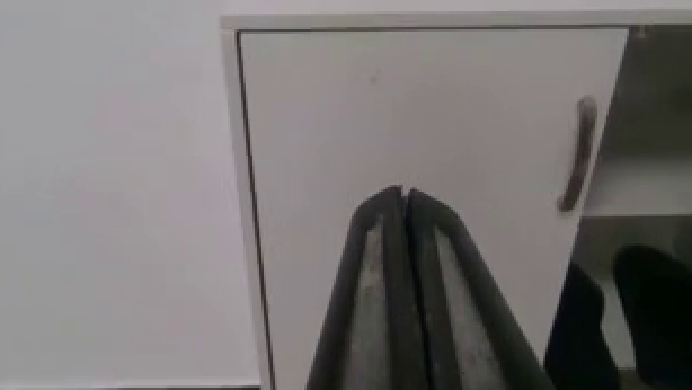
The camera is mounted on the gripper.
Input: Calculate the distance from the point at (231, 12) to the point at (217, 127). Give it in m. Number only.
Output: 0.354
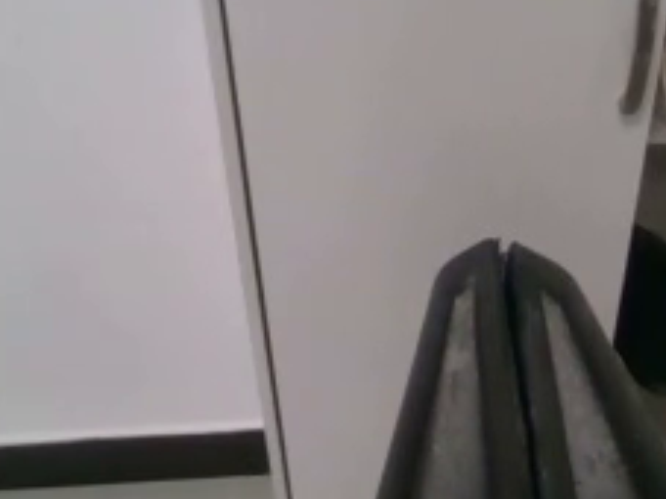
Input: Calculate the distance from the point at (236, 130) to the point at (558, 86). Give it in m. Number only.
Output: 0.177
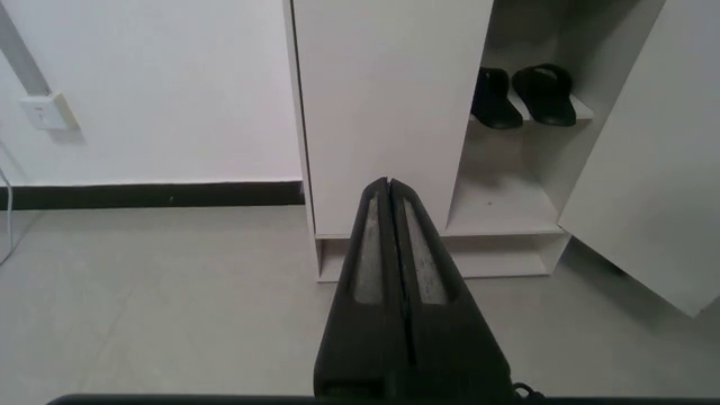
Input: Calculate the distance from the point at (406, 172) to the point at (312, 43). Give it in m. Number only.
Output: 0.236
